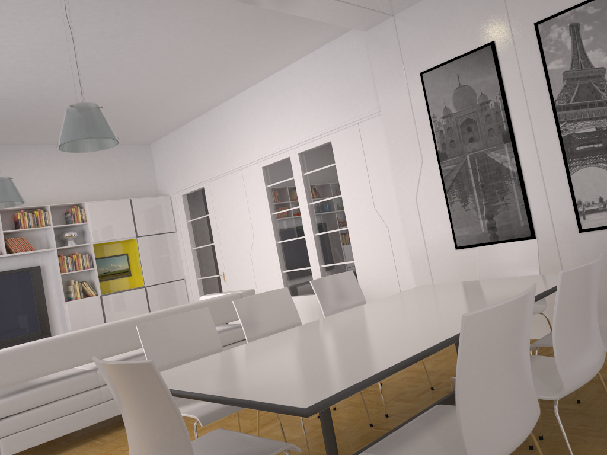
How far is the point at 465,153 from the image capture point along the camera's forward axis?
16.2 feet

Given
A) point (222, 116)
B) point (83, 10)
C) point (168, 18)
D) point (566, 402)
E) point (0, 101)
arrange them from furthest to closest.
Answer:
1. point (222, 116)
2. point (0, 101)
3. point (168, 18)
4. point (83, 10)
5. point (566, 402)

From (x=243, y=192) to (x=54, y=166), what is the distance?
3.16 m

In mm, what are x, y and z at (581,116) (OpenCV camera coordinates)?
(2208, -796, 4179)

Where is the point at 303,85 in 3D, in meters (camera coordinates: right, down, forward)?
(0.00, -1.66, 6.61)

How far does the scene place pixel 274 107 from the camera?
7.04 m

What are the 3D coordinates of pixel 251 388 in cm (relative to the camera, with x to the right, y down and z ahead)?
(-19, 62, 189)

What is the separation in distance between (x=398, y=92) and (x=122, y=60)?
2.96 metres

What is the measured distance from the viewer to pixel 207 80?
22.1 ft

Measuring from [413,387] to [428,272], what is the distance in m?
1.67

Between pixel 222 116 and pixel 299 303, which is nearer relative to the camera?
pixel 299 303

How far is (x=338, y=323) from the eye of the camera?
296 centimetres

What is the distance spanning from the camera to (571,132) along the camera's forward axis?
13.9 ft

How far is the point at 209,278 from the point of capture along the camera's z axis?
927 centimetres

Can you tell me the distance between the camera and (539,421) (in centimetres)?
267

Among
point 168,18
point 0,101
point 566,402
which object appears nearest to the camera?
point 566,402

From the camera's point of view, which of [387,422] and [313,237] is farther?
[313,237]

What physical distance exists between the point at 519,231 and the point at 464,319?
3523 mm

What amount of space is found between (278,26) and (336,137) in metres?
1.45

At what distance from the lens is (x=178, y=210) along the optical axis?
29.6ft

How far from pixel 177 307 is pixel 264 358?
255cm

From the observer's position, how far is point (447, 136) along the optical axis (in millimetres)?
5042

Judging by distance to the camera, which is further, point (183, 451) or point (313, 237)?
point (313, 237)
